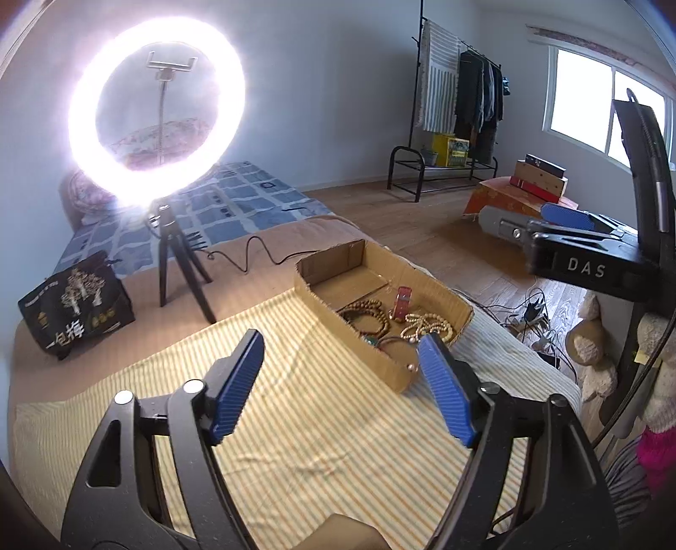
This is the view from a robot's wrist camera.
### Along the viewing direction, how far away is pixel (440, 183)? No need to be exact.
2.32 m.

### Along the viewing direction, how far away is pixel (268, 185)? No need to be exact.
1.04 m.

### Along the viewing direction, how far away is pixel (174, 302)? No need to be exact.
0.42 m.

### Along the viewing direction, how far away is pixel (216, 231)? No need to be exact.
0.68 m.

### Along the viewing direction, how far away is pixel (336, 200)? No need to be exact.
1.78 m.

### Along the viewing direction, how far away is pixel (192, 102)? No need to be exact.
0.26 m.

